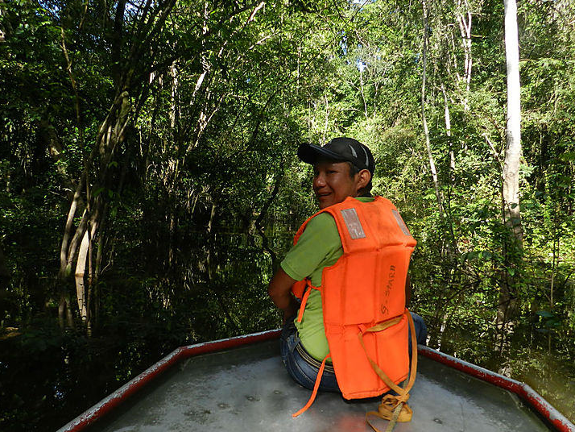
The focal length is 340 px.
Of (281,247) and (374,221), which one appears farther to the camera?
(281,247)

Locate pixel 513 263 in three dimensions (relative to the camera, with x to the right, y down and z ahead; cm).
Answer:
(419, 89, 666)

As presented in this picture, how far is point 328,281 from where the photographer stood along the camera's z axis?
194cm

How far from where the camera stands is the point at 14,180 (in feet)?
43.1

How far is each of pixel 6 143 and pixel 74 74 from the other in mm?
7531

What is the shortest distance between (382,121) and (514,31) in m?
10.6

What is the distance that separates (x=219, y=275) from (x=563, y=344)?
6.75m

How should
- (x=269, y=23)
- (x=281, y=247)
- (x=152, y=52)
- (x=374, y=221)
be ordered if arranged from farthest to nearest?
1. (x=281, y=247)
2. (x=269, y=23)
3. (x=152, y=52)
4. (x=374, y=221)

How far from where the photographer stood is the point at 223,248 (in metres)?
12.8

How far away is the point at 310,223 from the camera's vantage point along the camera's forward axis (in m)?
1.93

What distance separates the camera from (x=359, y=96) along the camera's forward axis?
86.6 feet

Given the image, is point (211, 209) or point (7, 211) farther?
point (211, 209)

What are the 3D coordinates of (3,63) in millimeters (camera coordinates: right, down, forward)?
(-4762, -2560, 5484)

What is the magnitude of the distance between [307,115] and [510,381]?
15.5 m

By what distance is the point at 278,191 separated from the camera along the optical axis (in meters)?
17.4

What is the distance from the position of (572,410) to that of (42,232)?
482 inches

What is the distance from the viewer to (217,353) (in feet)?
9.18

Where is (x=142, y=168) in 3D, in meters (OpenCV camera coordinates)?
(-3.80, -1.25, 8.73)

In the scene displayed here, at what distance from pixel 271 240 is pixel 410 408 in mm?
13415

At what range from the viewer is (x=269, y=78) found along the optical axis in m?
12.5

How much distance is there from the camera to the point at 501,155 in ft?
40.7

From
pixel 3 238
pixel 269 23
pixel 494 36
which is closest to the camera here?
pixel 3 238
